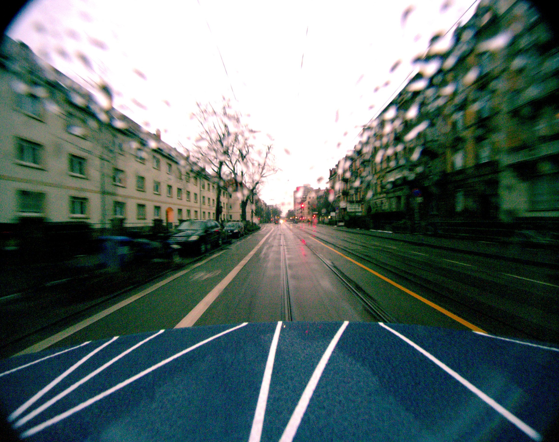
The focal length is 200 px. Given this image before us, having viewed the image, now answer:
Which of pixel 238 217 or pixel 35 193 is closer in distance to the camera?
pixel 35 193

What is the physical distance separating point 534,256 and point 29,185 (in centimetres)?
2513

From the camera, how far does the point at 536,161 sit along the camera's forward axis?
40.7ft

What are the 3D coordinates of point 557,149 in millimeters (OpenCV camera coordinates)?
(16162, -4294, 11452)

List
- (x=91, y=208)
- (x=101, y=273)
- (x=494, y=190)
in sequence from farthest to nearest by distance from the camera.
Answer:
1. (x=494, y=190)
2. (x=91, y=208)
3. (x=101, y=273)

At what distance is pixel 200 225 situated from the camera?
36.6 ft

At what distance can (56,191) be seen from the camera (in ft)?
42.6

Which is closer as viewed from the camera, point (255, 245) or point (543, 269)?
point (543, 269)

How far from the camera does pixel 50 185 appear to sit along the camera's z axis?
41.5 feet

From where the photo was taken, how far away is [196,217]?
34358mm

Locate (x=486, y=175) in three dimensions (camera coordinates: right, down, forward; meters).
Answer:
(17.29, -3.98, 16.45)

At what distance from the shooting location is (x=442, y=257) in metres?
8.27

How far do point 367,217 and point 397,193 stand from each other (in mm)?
5328

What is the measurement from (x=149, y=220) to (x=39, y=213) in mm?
9743

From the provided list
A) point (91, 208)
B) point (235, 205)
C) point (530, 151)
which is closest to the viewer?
point (530, 151)

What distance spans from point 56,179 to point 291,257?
54.0 feet

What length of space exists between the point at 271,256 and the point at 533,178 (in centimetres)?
1879

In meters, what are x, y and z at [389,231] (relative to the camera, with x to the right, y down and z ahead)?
(11.10, 0.86, 20.04)

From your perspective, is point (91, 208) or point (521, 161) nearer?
point (521, 161)

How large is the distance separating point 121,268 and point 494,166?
2507 cm

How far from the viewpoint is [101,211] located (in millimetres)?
16158

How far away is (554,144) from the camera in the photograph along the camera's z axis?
11.5 meters

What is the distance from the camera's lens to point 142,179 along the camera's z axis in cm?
2121
